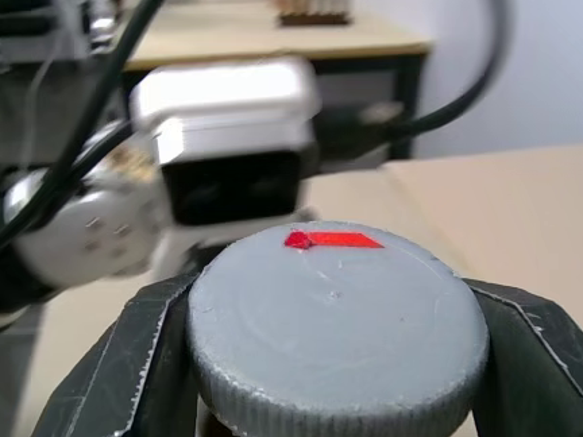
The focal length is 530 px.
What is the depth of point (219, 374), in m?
0.074
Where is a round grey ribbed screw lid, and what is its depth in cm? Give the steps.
Pixel: (339, 341)
Endpoints: (190, 343), (487, 343)
Apparent size = 487 - 190 = 297 px
True size ~ 4.4 cm
Distance = focal length * true size / apparent size = 530 * 4.4 / 297 = 7.9 cm
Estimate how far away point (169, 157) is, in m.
0.145
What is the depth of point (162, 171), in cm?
15.0
